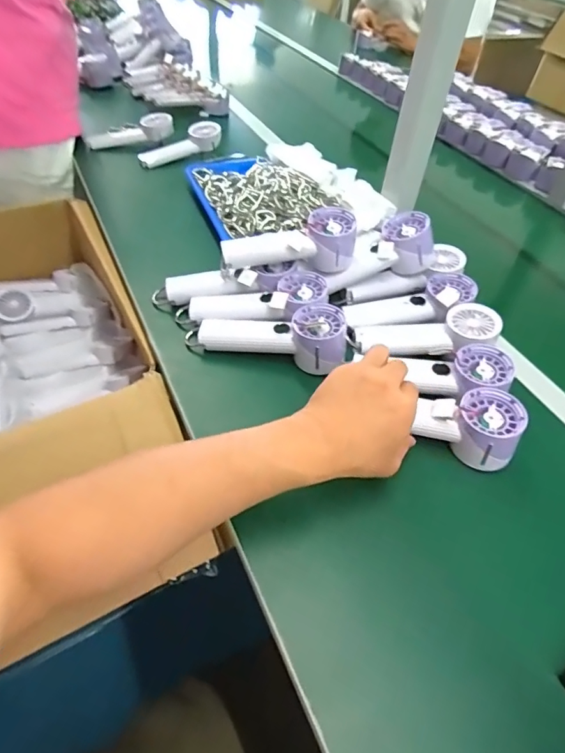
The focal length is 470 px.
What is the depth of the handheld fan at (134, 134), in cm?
96.3
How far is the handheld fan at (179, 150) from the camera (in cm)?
92.9
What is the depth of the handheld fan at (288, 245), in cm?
61.4
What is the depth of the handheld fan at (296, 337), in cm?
56.3
